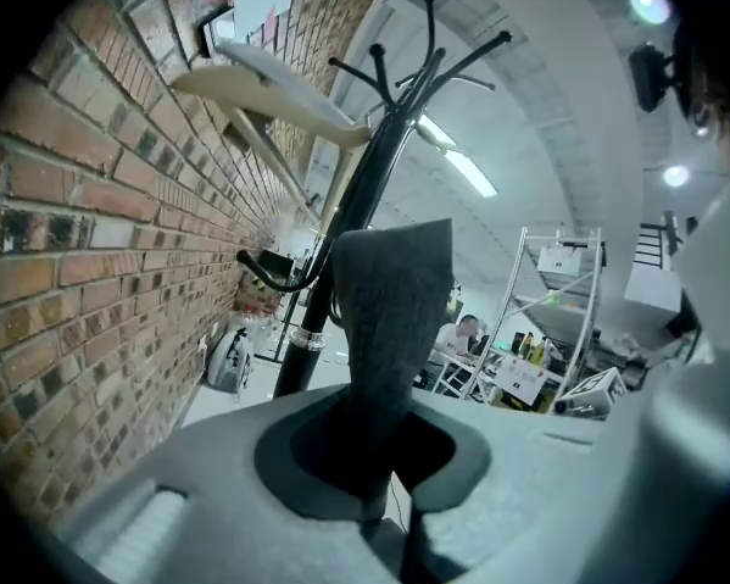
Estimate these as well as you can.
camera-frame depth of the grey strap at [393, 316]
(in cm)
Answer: 7.7 centimeters
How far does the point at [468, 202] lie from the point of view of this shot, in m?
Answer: 2.388 meters
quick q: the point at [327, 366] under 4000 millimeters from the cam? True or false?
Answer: True
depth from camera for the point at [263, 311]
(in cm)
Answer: 162.3 centimeters
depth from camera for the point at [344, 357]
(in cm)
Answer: 258.3 centimeters
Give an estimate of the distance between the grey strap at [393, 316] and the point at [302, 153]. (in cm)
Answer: 212.9 centimeters
